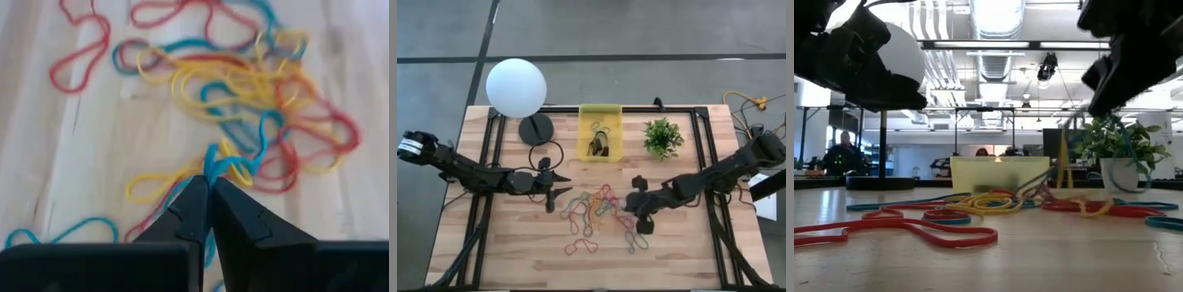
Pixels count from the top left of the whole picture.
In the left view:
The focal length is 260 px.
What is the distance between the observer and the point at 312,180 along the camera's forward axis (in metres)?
0.204

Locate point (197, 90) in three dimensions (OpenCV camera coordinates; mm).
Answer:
(2, -48, 227)

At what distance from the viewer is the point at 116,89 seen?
229 millimetres

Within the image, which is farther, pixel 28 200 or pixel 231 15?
pixel 231 15

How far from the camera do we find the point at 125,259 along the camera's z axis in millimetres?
34

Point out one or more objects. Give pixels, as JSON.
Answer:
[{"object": "blue band", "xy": [223, 165]}]

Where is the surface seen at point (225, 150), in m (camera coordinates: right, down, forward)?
(0.024, 0.003, 0.210)

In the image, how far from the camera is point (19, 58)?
239mm

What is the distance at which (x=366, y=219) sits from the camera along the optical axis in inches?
7.67

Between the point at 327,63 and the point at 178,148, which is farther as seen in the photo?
the point at 327,63

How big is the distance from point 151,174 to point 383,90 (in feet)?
0.681

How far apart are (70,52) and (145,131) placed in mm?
108

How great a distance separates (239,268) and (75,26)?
266mm

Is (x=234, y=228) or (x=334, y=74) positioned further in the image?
(x=334, y=74)

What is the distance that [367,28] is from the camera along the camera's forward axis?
0.815 feet

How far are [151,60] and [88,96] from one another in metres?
0.064

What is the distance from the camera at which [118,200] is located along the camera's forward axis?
199 millimetres

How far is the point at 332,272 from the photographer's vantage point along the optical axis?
1.40 inches
